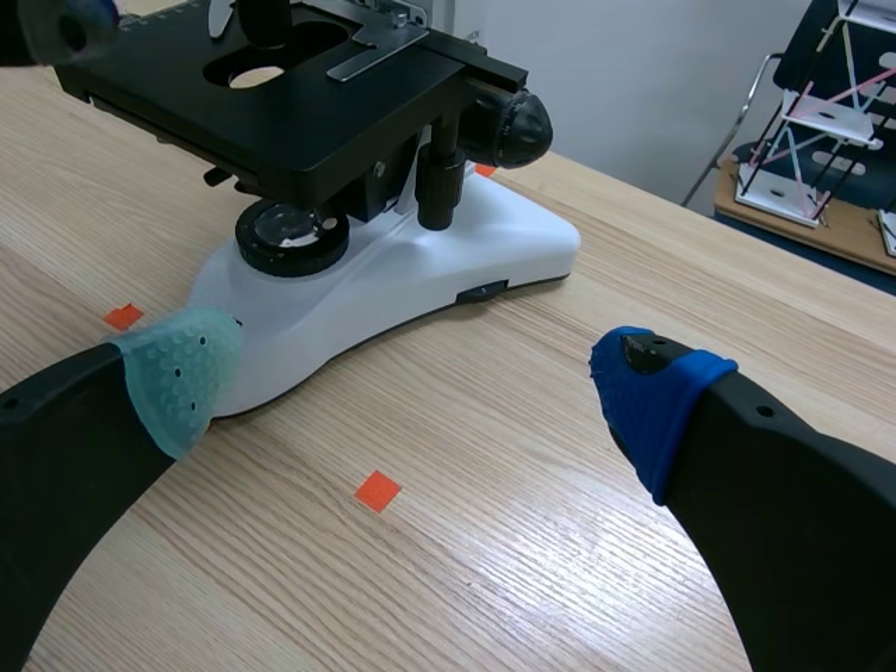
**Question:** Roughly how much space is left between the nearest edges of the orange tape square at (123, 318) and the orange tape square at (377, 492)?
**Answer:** 197 millimetres

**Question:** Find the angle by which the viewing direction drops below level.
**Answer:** 51 deg

